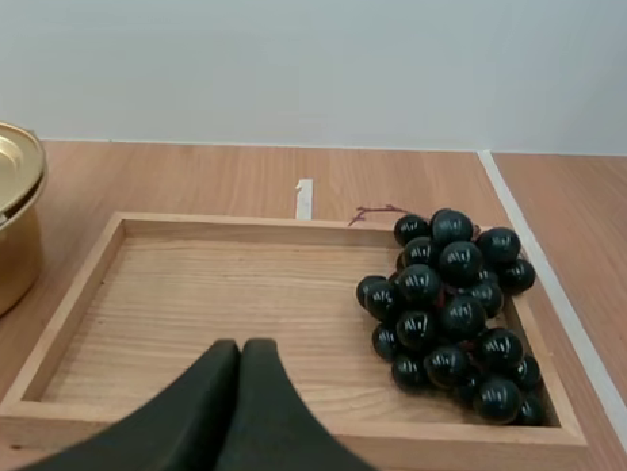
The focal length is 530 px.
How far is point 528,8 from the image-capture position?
41.7 cm

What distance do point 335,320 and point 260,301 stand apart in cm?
4.6

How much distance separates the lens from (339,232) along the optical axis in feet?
1.16

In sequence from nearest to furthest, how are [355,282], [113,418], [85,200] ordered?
[113,418], [355,282], [85,200]

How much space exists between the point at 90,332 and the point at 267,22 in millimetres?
280

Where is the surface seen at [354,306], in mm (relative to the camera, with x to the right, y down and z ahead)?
(24, 42, 316)

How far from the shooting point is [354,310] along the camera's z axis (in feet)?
1.03

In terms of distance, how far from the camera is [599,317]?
12.82 inches

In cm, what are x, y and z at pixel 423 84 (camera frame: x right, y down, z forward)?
(9.6, -13.2, 45.6)

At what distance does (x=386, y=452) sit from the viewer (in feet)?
0.78

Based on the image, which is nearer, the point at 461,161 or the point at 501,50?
the point at 501,50

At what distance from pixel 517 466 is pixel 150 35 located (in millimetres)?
405

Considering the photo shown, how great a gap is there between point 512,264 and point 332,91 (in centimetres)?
23.9

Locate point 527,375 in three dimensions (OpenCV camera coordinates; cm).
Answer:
(10.1, 6.6, 25.1)

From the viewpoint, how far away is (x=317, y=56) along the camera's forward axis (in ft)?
1.45

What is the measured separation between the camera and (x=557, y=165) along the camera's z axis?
47.6 centimetres

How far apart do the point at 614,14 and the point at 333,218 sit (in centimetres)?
28.1

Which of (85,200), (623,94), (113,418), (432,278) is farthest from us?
(623,94)

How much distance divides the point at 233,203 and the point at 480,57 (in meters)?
0.24

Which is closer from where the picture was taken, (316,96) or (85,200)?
(85,200)

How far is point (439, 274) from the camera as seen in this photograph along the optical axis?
10.85 inches

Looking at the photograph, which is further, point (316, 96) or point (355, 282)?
point (316, 96)

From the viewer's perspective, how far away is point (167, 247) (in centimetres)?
35.5
